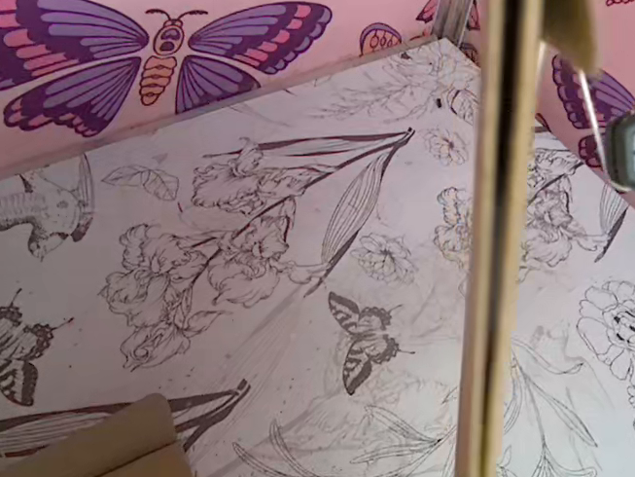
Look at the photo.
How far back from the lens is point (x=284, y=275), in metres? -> 0.613
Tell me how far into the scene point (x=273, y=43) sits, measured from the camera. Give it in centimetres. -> 75.7
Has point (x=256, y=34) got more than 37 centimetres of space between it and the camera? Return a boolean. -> true
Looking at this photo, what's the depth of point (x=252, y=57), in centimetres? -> 75.6
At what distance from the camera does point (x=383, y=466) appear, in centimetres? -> 51.5
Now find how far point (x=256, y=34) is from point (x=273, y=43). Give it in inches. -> 1.1
